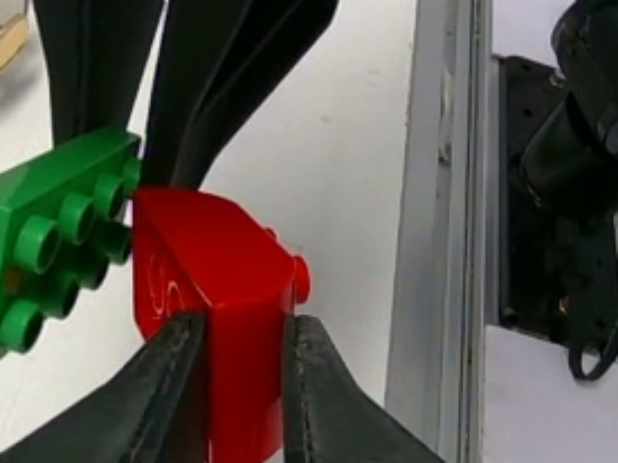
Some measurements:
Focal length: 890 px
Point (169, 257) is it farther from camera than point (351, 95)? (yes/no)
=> No
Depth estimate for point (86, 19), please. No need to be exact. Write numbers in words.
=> Seventeen centimetres
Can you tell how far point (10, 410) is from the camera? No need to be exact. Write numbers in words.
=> Thirty-seven centimetres
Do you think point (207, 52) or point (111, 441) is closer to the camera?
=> Point (111, 441)
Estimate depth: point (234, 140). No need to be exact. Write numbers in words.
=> Forty-nine centimetres
